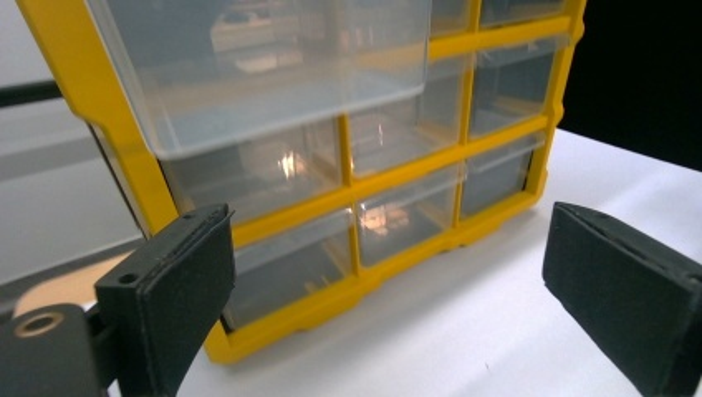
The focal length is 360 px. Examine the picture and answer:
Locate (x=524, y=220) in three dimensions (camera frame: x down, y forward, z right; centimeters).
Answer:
(2.6, 42.2, 20.2)

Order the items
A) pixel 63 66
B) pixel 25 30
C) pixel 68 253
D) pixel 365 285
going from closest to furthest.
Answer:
1. pixel 63 66
2. pixel 365 285
3. pixel 25 30
4. pixel 68 253

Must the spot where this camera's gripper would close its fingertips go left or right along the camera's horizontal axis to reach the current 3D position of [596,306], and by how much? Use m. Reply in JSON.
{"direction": "right", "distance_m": 0.045}

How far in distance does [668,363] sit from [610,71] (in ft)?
3.91

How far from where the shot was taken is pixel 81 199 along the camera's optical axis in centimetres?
121.9

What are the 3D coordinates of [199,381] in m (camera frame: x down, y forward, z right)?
(0.142, 0.277, -0.118)

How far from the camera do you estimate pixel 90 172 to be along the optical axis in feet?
3.93

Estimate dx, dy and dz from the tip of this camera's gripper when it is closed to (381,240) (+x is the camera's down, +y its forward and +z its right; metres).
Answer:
(0.031, 0.214, 0.017)

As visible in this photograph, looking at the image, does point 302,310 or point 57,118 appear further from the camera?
point 57,118

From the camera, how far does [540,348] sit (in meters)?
0.28

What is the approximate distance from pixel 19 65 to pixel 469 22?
127.8 cm

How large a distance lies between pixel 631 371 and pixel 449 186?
0.28 meters

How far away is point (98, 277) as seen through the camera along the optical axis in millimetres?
417

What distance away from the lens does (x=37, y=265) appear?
4.084 feet

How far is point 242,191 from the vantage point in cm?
23.3

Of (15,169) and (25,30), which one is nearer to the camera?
(25,30)

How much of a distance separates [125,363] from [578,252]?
0.10m

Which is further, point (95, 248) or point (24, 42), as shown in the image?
point (95, 248)

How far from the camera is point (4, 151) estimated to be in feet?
3.48

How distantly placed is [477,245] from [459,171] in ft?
0.34

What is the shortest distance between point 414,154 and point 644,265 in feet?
0.79

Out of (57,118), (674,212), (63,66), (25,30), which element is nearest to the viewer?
(63,66)

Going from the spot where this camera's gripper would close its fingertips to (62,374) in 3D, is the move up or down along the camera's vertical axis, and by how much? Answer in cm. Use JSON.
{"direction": "down", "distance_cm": 1.6}

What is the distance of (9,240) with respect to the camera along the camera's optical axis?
3.830ft

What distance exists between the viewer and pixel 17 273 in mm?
1224

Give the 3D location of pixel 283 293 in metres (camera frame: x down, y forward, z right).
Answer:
(0.078, 0.294, -0.056)

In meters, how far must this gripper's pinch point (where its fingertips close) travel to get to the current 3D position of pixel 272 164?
0.14
